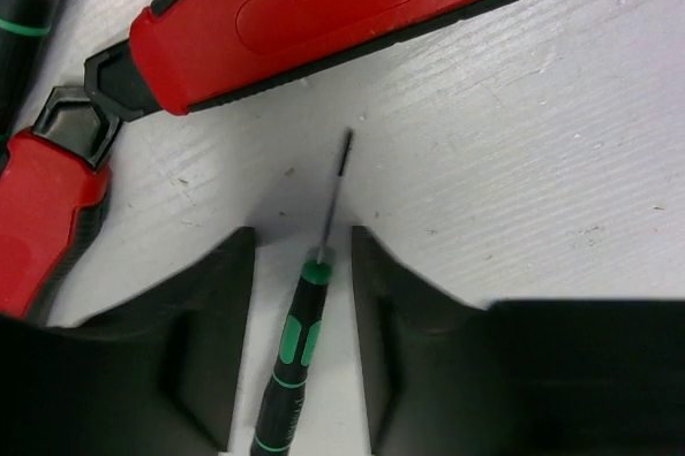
Measured against the claw, the screwdriver located at (x=12, y=9) lies left.
